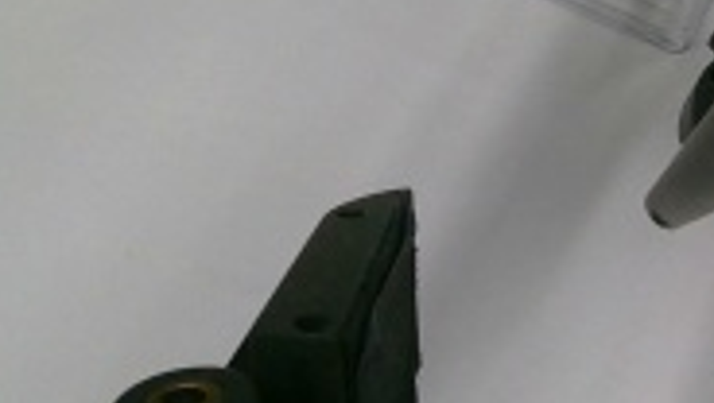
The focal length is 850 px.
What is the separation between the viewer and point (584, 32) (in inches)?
12.34

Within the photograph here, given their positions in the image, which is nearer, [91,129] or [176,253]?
[176,253]

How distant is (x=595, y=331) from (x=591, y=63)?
0.348ft

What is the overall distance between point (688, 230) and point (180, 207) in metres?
0.166

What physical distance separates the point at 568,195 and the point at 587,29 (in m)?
0.075

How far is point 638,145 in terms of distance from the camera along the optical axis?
0.288 meters

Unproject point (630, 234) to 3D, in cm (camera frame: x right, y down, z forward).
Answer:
(9.1, 1.1, 27.1)

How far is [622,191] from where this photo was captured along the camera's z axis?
0.918 feet

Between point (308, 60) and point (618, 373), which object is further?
point (308, 60)

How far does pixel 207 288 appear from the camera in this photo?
26.7 cm

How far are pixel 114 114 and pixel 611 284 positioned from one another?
17.1 cm

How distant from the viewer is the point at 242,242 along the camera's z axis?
274 mm

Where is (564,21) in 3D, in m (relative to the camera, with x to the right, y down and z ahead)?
(0.079, -0.069, 0.316)

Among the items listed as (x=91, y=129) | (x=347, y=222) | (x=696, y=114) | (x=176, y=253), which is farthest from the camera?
(x=91, y=129)

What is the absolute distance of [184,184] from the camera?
0.285 meters

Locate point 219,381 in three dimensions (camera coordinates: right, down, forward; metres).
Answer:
(-0.012, 0.016, 0.077)

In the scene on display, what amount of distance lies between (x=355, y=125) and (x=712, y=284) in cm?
13.2

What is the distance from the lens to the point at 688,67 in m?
0.305

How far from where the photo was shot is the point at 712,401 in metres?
0.243

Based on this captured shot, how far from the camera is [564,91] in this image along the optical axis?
11.83 inches

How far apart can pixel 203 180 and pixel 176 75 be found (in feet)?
0.138

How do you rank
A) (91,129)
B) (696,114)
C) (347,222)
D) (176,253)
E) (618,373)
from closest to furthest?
(347,222), (696,114), (618,373), (176,253), (91,129)

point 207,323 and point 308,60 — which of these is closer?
point 207,323
